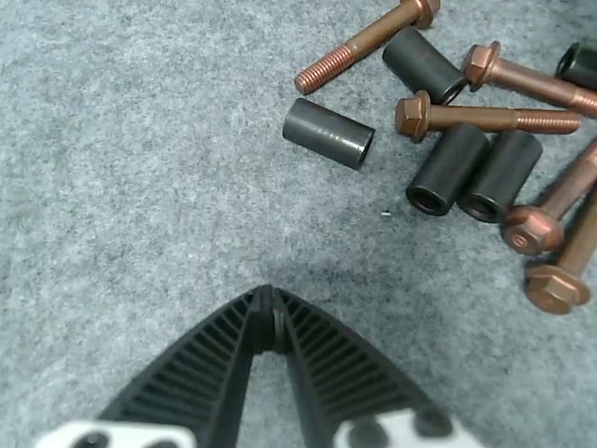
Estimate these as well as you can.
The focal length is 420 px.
**Okay, how far behind the spot at pixel (334, 340) does the spot at pixel (384, 151) sit in m? No need to be exact. Answer in JSON.**
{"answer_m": 0.08}

**Okay, how far behind the spot at pixel (569, 203) does the spot at pixel (120, 96) sit in m? No need to be exact. Answer in JSON.**
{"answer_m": 0.03}

**depth of the spot at pixel (127, 279)
Report lengths in m. No need to be exact. Answer in JSON.**
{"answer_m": 0.16}

**What depth would a depth sensor at the camera report for the spot at pixel (42, 321) in m? No need to be exact. Answer in JSON.**
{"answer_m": 0.16}

**Estimate depth: the spot at pixel (318, 211). Report lengths in m. No need to be exact. Answer in JSON.**
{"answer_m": 0.17}

**How far are the spot at pixel (120, 96) and the spot at pixel (318, 211) from each other in m? No need to be exact. Answer in JSON.**
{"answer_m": 0.10}

**What is the true 3D distance from the spot at pixel (334, 340) to the spot at pixel (569, 203) in m? No need to be exact. Answer in JSON.**
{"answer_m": 0.11}

